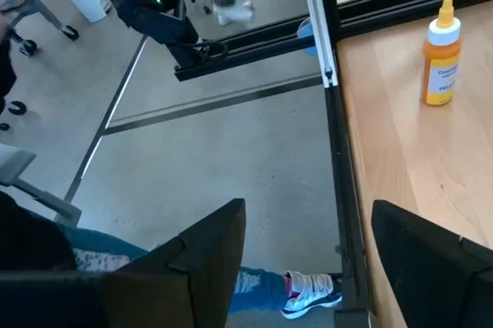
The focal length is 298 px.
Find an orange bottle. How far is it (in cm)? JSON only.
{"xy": [439, 59], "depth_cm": 29.8}
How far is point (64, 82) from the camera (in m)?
2.87
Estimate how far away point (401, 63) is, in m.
0.40
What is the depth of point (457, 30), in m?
0.28
